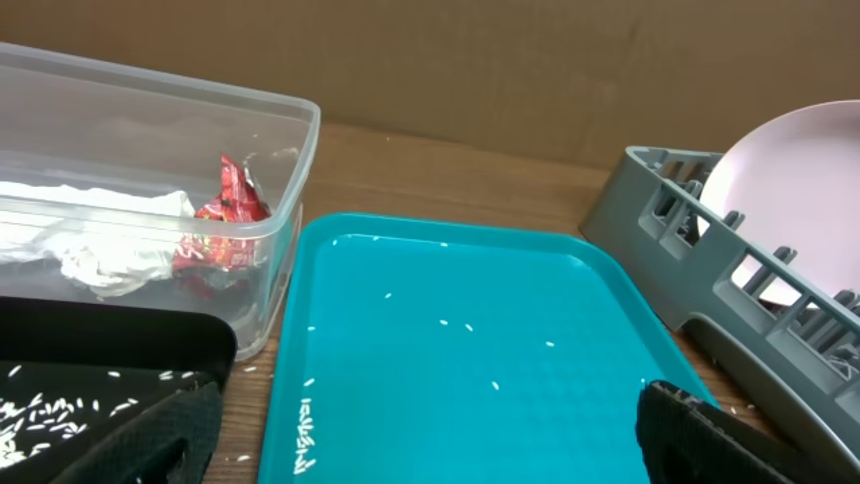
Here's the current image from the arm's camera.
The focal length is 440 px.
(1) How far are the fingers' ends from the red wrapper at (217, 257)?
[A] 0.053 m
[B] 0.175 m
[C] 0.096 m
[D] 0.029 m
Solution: B
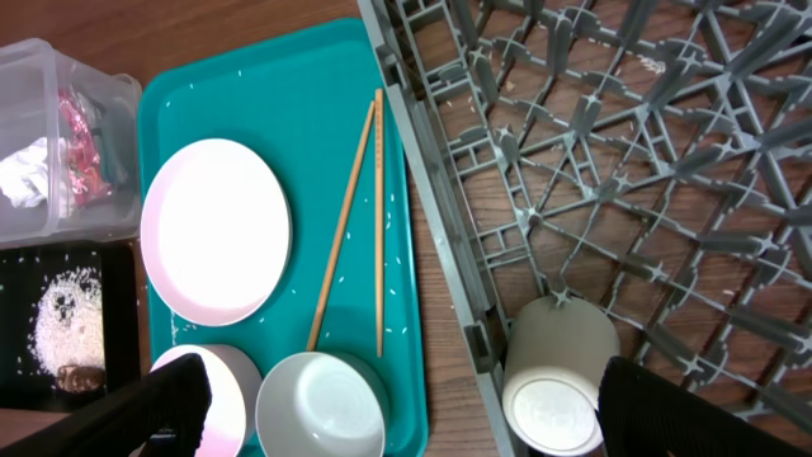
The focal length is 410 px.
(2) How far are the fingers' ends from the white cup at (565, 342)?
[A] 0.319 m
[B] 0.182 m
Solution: B
